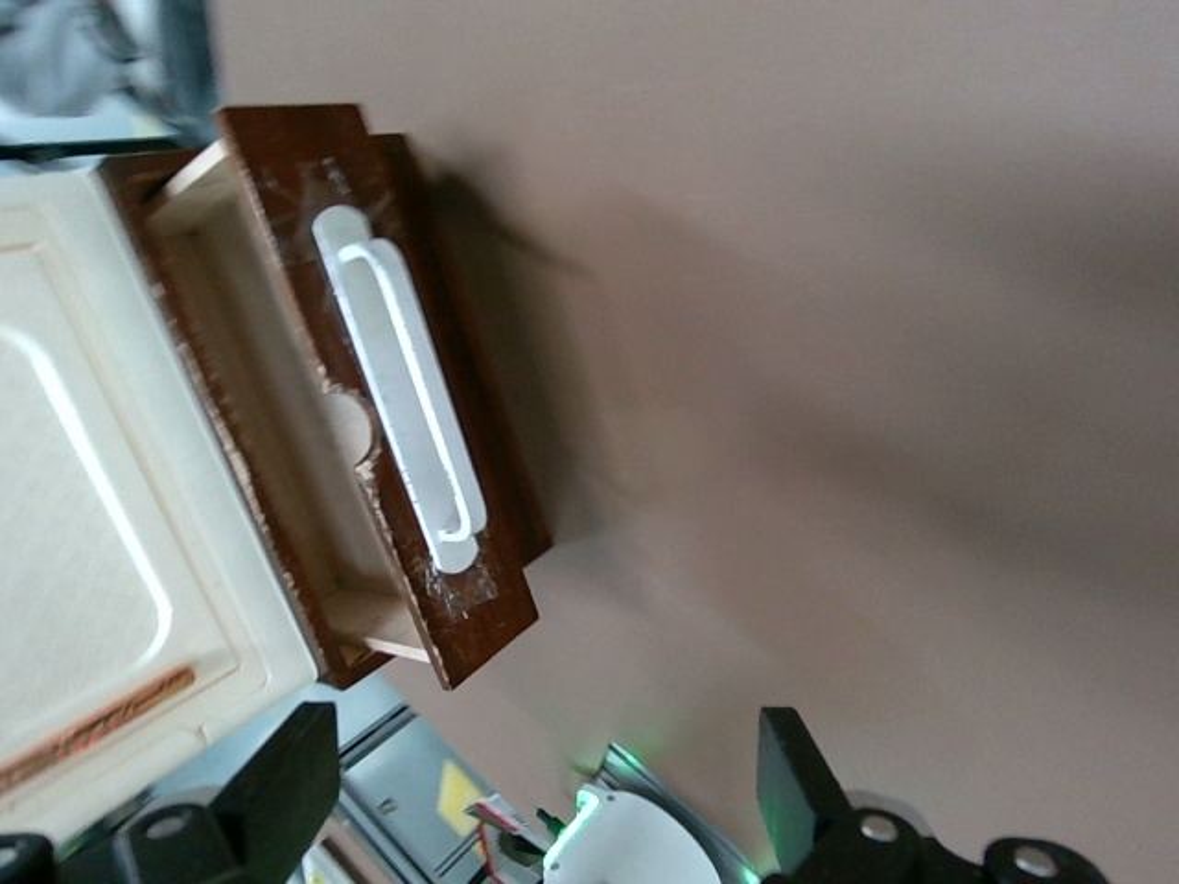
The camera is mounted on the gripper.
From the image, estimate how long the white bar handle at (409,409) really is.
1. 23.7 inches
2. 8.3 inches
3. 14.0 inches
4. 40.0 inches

2. 8.3 inches

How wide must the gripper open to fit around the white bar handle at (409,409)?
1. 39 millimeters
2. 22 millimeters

1. 39 millimeters

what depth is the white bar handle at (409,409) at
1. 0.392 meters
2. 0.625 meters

1. 0.392 meters

